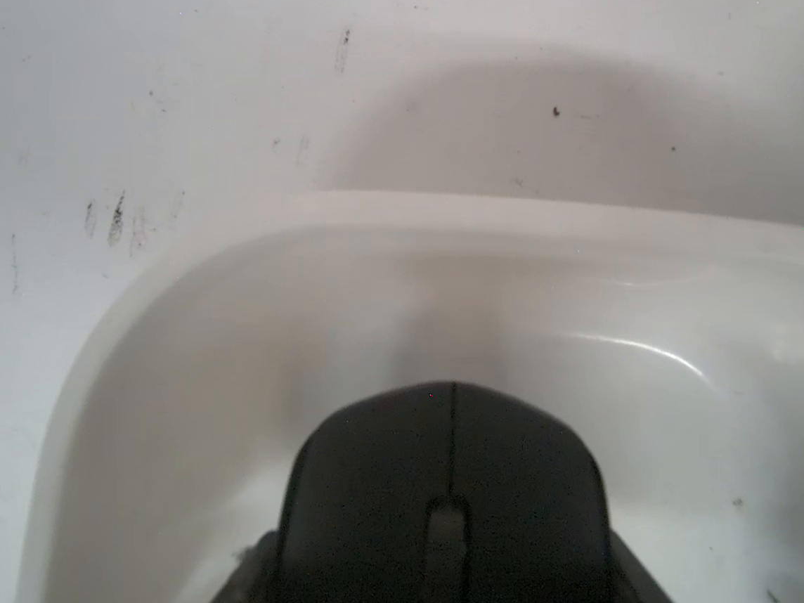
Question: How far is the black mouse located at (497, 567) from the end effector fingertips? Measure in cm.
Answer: 2.8 centimeters

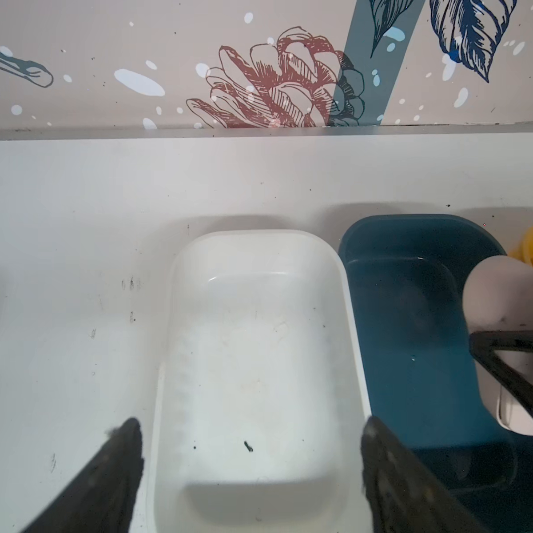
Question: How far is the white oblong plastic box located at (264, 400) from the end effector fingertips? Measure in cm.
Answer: 20.5 centimeters

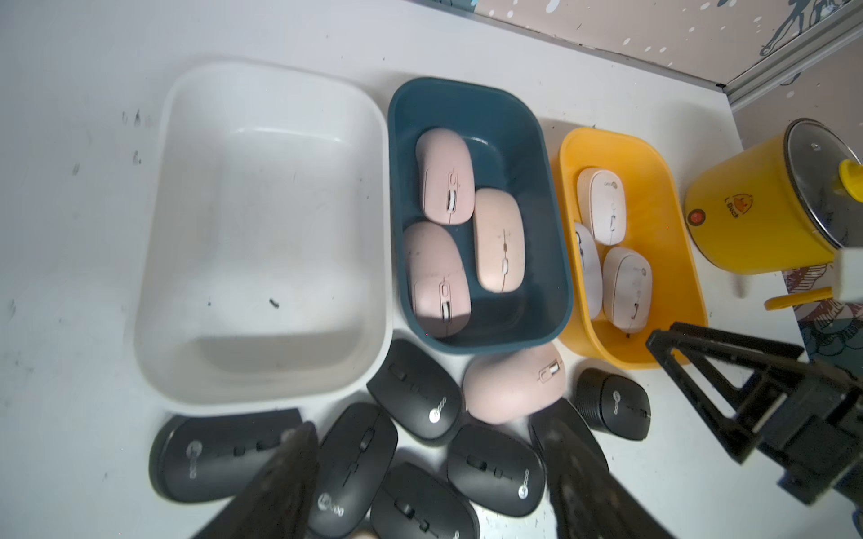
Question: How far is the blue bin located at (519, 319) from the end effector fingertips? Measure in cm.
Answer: 24.8 centimeters

